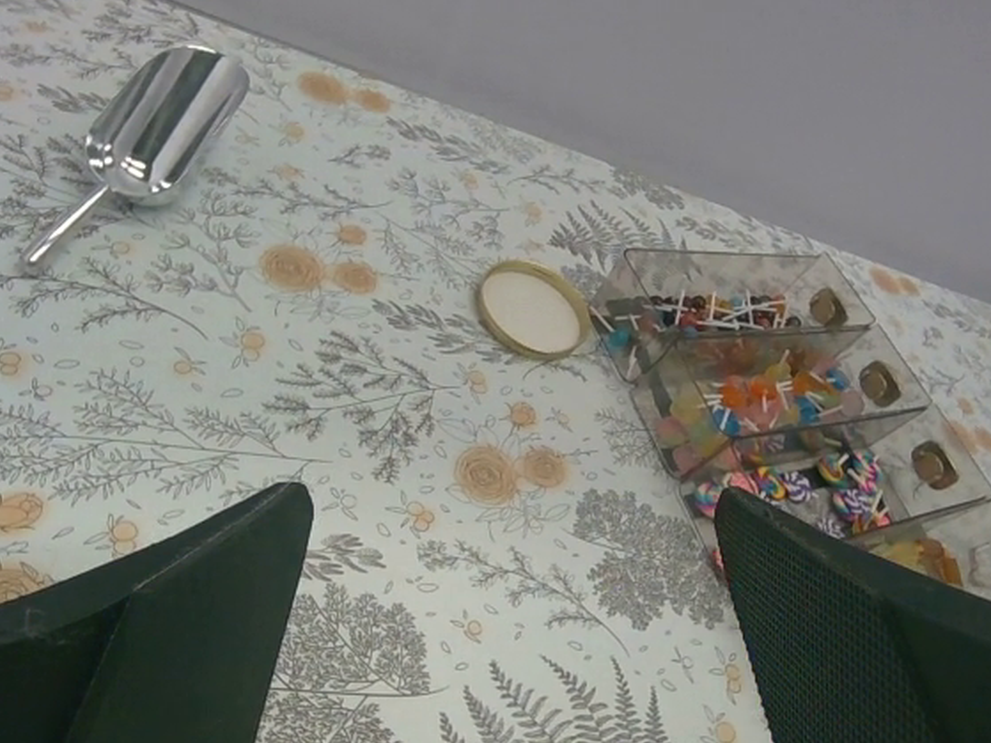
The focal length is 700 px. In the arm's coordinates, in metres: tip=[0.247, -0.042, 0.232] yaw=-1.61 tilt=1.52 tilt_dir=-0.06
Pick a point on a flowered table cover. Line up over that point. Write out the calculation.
Flowered table cover: pixel (515, 658)
Spot straight below the gripper: (314, 721)
Error right in the image ≈ 0.097 m
Error up in the image ≈ 0.040 m
Image right, in the arm's axes = (cos(yaw), sin(yaw)) = (cos(-1.61), sin(-1.61)) = (-0.039, -0.999)
Image up, in the arm's axes = (-sin(yaw), cos(yaw)) = (0.999, -0.039)
Move = error right · image right + error up · image up = 0.097 · (-0.039, -0.999) + 0.040 · (0.999, -0.039) = (0.036, -0.098) m
Target = tip + move = (0.247, -0.042) + (0.036, -0.098) = (0.283, -0.140) m
Length of the move = √(0.036² + (-0.098)²) = 0.104 m
Lined up before moving (within 0.02 m)? 0.104 ≥ 0.02, so no
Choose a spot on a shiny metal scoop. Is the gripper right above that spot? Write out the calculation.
Shiny metal scoop: pixel (179, 100)
Spot straight below the gripper: (314, 721)
Error right in the image ≈ -0.148 m
Error up in the image ≈ 0.324 m
Image right, in the arm's axes = (cos(yaw), sin(yaw)) = (cos(-1.61), sin(-1.61)) = (-0.039, -0.999)
Image up, in the arm's axes = (-sin(yaw), cos(yaw)) = (0.999, -0.039)
Move = error right · image right + error up · image up = -0.148 · (-0.039, -0.999) + 0.324 · (0.999, -0.039) = (0.329, 0.135) m
Target = tip + move = (0.247, -0.042) + (0.329, 0.135) = (0.576, 0.093) m
Length of the move = √(0.329² + 0.135²) = 0.356 m
Lined up (within 0.02 m)? 0.356 ≥ 0.02, so no
